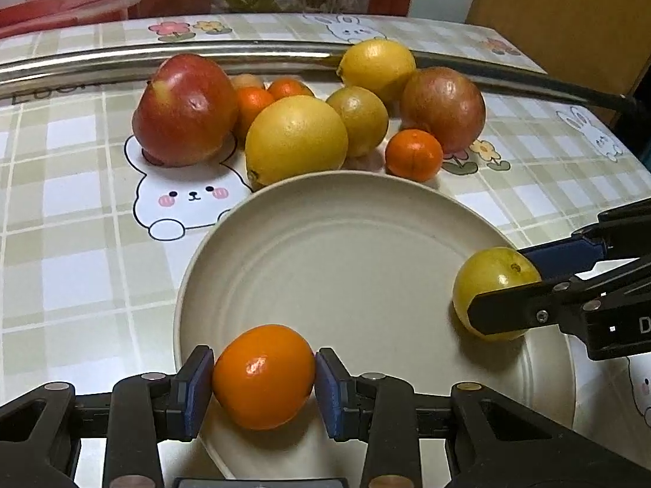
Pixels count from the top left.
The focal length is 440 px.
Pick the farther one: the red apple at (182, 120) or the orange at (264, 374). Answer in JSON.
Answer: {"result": "red apple"}
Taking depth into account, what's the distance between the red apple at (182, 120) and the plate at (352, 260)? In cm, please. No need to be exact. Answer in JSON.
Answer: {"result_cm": 12}
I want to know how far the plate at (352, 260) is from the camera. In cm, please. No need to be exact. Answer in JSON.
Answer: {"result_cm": 23}
